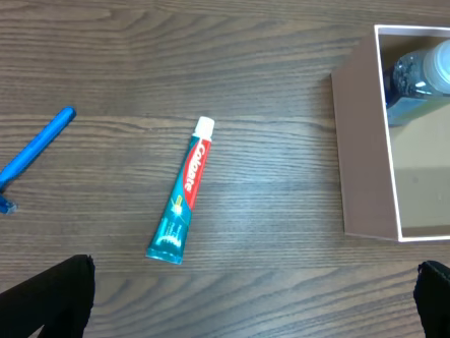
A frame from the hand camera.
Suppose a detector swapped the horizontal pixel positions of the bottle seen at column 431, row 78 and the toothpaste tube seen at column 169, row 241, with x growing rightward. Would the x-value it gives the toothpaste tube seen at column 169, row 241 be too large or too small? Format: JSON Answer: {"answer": "too large"}
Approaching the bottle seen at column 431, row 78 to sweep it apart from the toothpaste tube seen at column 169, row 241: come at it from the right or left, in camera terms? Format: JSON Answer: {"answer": "left"}
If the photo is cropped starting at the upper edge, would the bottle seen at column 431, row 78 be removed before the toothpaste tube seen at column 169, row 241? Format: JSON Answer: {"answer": "yes"}
